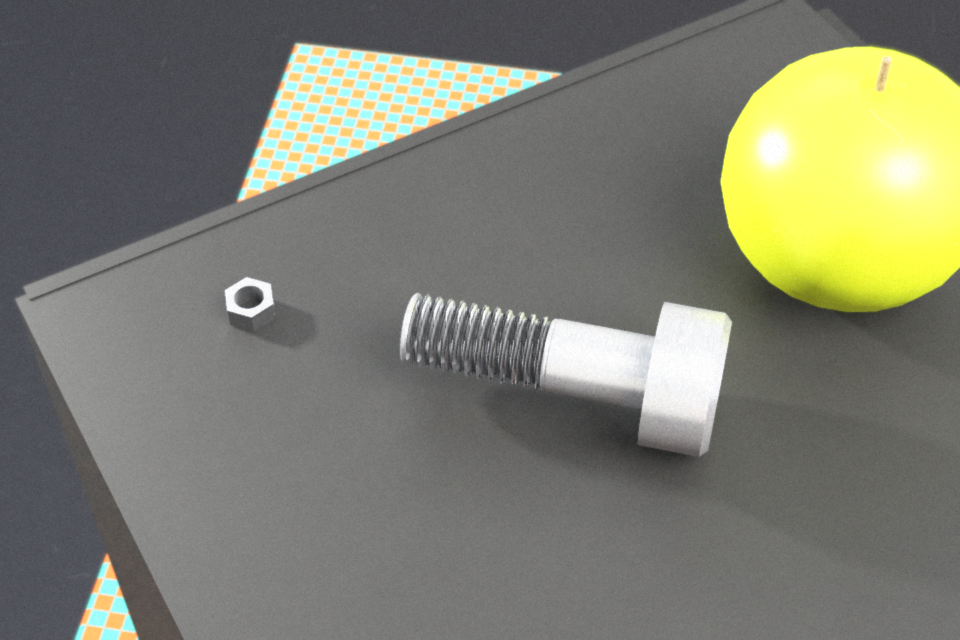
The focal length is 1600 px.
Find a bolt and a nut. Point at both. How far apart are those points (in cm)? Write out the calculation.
Bolt: at (586, 361), depth ≈ 41.0 cm
Nut: at (247, 294), depth ≈ 45.5 cm
Difference across the image ≈ 9.5 cm
Depth difference = 45.5 - 41.0 = 4.5 cm
Distance = sqrt(difference across the image^2 + depth difference^2) = sqrt(9.5^2 + 4.5^2) = 10.5 cm
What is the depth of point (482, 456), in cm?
42.3
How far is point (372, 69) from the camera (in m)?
1.01
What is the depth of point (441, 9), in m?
1.97
